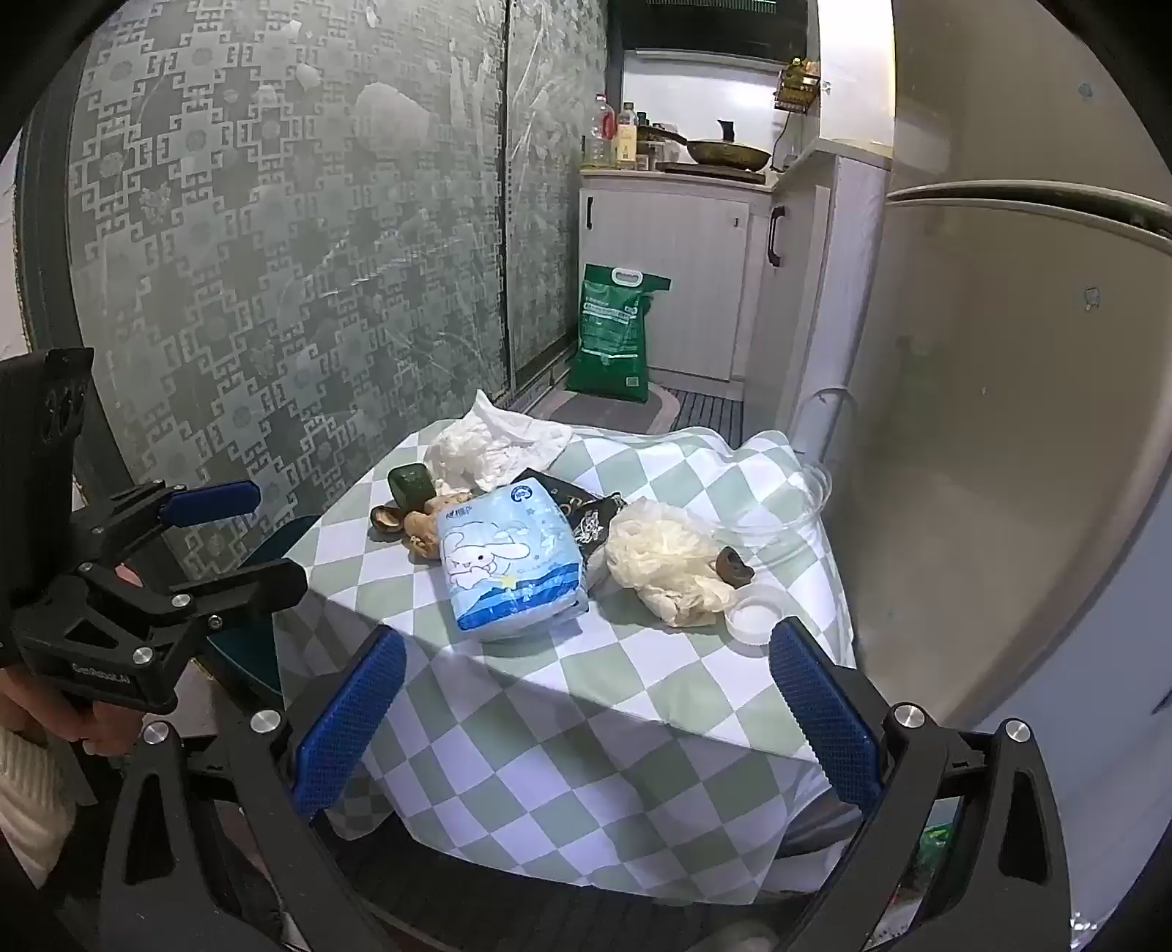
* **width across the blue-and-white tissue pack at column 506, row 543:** 5.8cm
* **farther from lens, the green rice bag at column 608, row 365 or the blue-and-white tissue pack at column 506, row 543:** the green rice bag
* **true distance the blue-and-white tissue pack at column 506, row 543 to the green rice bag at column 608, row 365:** 123.9cm
